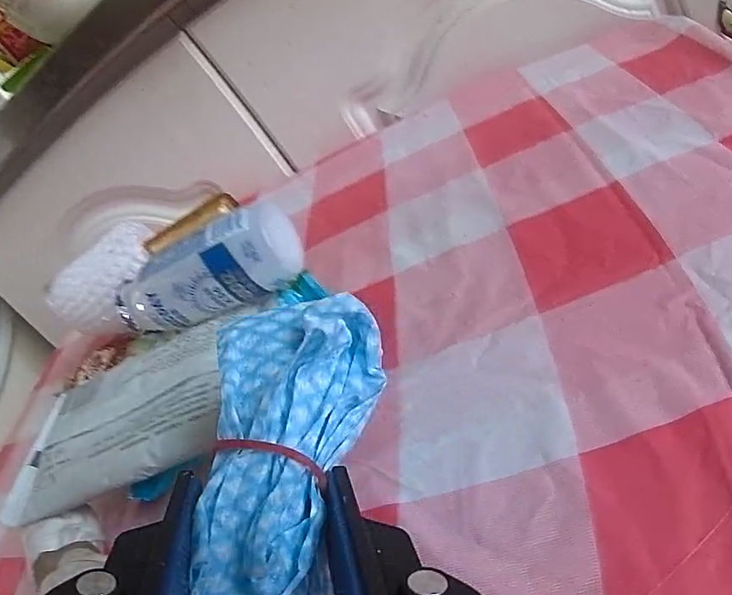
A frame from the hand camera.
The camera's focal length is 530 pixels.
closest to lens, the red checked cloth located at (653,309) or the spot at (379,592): the spot at (379,592)
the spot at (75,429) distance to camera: 20.1 cm
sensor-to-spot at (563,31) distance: 32.1 cm
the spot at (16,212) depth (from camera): 44.0 cm
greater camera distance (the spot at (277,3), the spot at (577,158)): the spot at (277,3)
